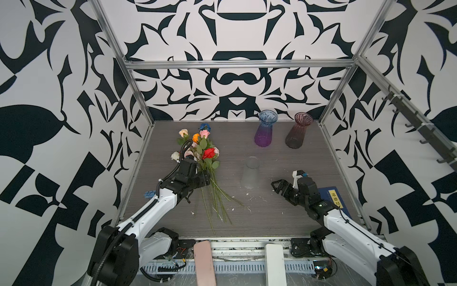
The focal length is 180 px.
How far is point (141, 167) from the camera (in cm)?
103.7
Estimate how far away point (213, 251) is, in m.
0.769
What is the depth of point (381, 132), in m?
0.809
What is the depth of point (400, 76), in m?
0.718
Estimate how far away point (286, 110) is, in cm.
123.7
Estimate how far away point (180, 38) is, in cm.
87.2
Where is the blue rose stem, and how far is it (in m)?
(203, 126), 1.108 m
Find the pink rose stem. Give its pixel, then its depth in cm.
(204, 133), 104.1 cm
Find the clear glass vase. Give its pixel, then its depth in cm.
(250, 180), 95.4 cm
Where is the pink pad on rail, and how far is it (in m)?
(205, 269), 0.683 m
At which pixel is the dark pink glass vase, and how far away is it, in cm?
(295, 138), 105.0 cm
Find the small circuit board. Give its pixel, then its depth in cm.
(323, 269), 71.7 cm
